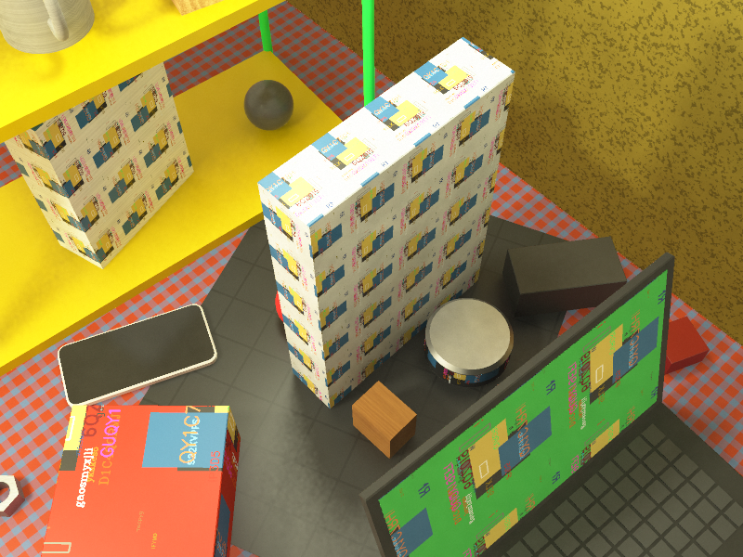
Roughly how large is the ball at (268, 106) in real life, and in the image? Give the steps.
True span ~ 5.5 cm
Edge pixels: (268, 80), (268, 130)
Span in pixels = 130 - 80 = 50 px
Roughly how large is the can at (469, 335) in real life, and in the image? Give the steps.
True span ~ 8.8 cm
Edge pixels: (469, 298), (469, 387)
Span in pixels = 387 - 298 = 89 px
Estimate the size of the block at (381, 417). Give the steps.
True span ~ 5.8 cm
Edge pixels: (360, 397), (407, 440)
Span in pixels = sqrt((407 - 360)**2 + (440 - 397)**2) = 64 px
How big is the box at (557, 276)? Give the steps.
True span ~ 11.5 cm
Edge pixels: (506, 283), (623, 268)
Span in pixels = sqrt((623 - 506)**2 + (283 - 268)**2) = 118 px
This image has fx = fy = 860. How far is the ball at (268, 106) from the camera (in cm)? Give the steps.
Distance from the camera = focal length * true span / span in pixels = 860 * 5.5 / 50 = 94.6 cm
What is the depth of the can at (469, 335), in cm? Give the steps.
Distance from the camera = focal length * true span / span in pixels = 860 * 8.8 / 89 = 85.0 cm
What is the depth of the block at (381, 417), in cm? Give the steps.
Distance from the camera = focal length * true span / span in pixels = 860 * 5.8 / 64 = 77.9 cm
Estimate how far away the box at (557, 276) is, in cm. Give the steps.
Distance from the camera = focal length * true span / span in pixels = 860 * 11.5 / 118 = 83.8 cm
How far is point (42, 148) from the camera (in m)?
0.736
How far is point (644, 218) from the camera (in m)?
1.181
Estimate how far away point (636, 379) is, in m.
0.747
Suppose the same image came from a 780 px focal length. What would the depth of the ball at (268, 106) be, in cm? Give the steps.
Distance from the camera = focal length * true span / span in pixels = 780 * 5.5 / 50 = 85.8 cm
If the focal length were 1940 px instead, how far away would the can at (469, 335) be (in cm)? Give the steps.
Distance from the camera = focal length * true span / span in pixels = 1940 * 8.8 / 89 = 191.8 cm
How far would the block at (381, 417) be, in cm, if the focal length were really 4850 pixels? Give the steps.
Distance from the camera = focal length * true span / span in pixels = 4850 * 5.8 / 64 = 439.5 cm
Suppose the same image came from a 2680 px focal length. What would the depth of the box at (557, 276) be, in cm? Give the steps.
Distance from the camera = focal length * true span / span in pixels = 2680 * 11.5 / 118 = 261.2 cm
